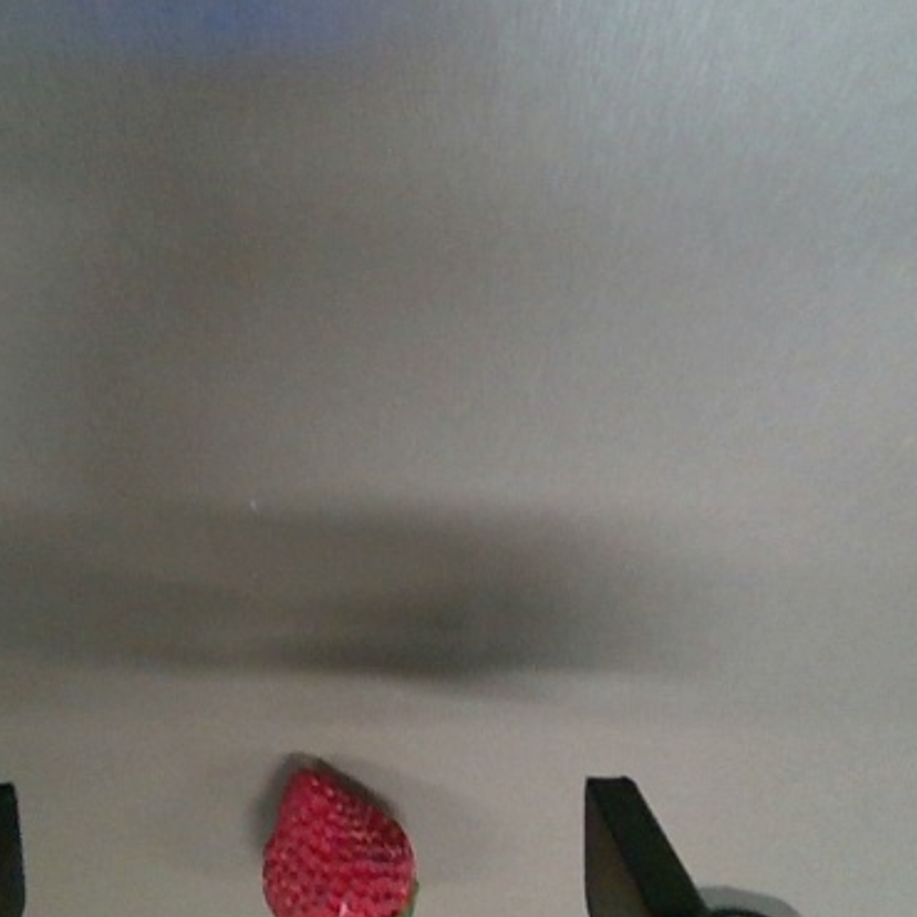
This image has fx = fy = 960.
Measure how far the red strawberry is from the gripper's fingertips. Use centimetres. Roughly is fine.
Approximately 3 centimeters.
